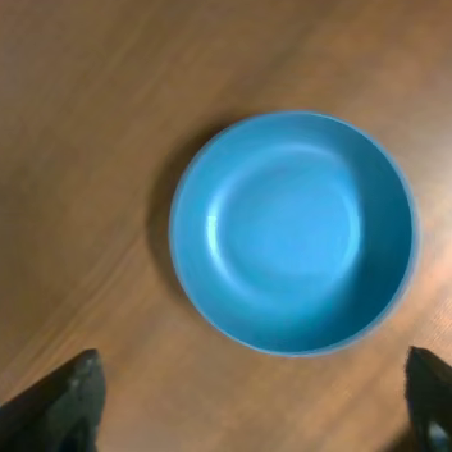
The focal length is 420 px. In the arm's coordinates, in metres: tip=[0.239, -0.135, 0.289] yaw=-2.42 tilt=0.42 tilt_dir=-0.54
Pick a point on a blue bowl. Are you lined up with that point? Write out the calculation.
Blue bowl: pixel (293, 223)
Going straight down, the gripper lands at: (290, 247)
Offset right in the picture ≈ 0.003 m
Offset up in the picture ≈ 0.023 m
Picture right, in the arm's axes = (cos(yaw), sin(yaw)) = (cos(-2.42), sin(-2.42)) = (-0.751, -0.661)
Picture up, in the arm's axes = (-sin(yaw), cos(yaw)) = (0.661, -0.751)
Move = offset right × picture right + offset up × picture up = 0.003 × (-0.751, -0.661) + 0.023 × (0.661, -0.751) = (0.013, -0.019) m
New position = tip + move = (0.239, -0.135) + (0.013, -0.019) = (0.252, -0.154) m
Distance to move = √(0.013² + (-0.019)²) = 0.023 m
Lined up (within 0.02 m)? 0.023 ≥ 0.02, so no
